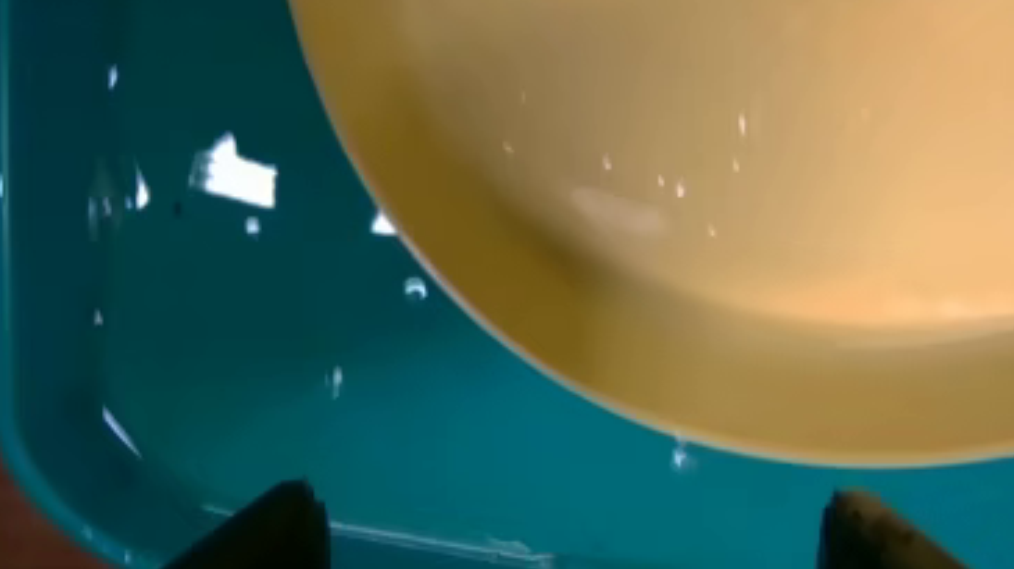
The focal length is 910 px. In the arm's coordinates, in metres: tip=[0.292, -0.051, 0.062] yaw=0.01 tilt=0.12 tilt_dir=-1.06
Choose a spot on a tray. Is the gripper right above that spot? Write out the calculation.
Tray: pixel (231, 348)
Spot straight below the gripper: (546, 205)
Error right in the image: about -0.058 m
Error up in the image: about -0.031 m
Image right, in the arm's axes = (cos(yaw), sin(yaw)) = (cos(0.01), sin(0.01)) = (1.000, 0.010)
Image up, in the arm's axes = (-sin(yaw), cos(yaw)) = (-0.010, 1.000)
Move = error right * image right + error up * image up = -0.058 * (1.000, 0.010) + (-0.031) * (-0.010, 1.000) = (-0.058, -0.032) m
New position = tip + move = (0.292, -0.051) + (-0.058, -0.032) = (0.234, -0.083) m
Length of the move = sqrt((-0.058)^2 + (-0.032)^2) = 0.066 m
Lined up (within 0.02 m)? 0.066 >= 0.02, so no
